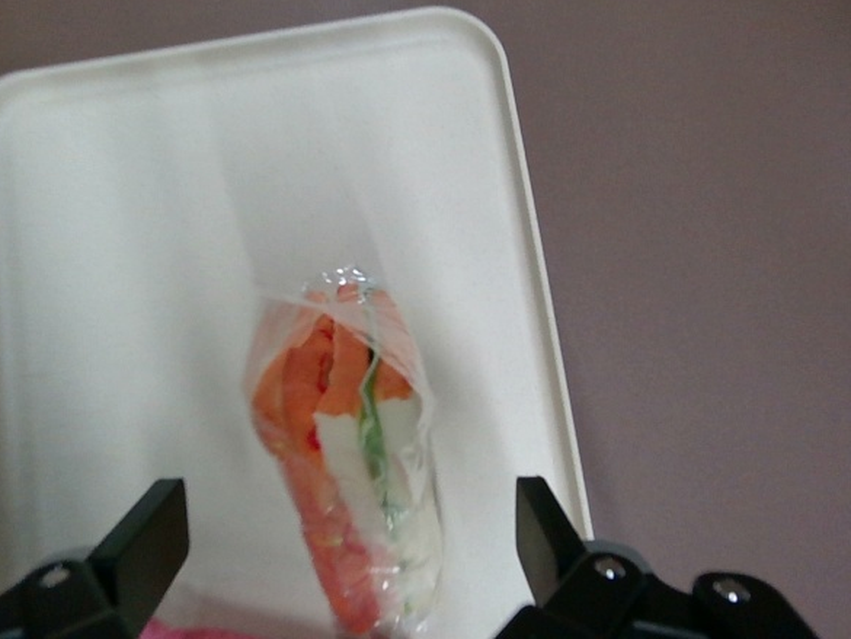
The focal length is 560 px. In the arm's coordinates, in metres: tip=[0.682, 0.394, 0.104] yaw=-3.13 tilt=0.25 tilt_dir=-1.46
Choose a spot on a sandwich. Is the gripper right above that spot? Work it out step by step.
Sandwich: at (351, 465)
Going straight down, the gripper lands at: (367, 458)
Error right in the picture ≈ -0.006 m
Error up in the picture ≈ -0.003 m
Picture right, in the arm's axes = (cos(yaw), sin(yaw)) = (cos(-3.13), sin(-3.13)) = (-1.000, -0.012)
Picture up, in the arm's axes = (-sin(yaw), cos(yaw)) = (0.012, -1.000)
Move = error right × picture right + error up × picture up = -0.006 × (-1.000, -0.012) + (-0.003) × (0.012, -1.000) = (0.006, 0.003) m
New position = tip + move = (0.682, 0.394) + (0.006, 0.003) = (0.688, 0.397) m
Length of the move = √(0.006² + 0.003²) = 0.007 m
Lined up (within 0.02 m)? 0.007 < 0.02, so yes
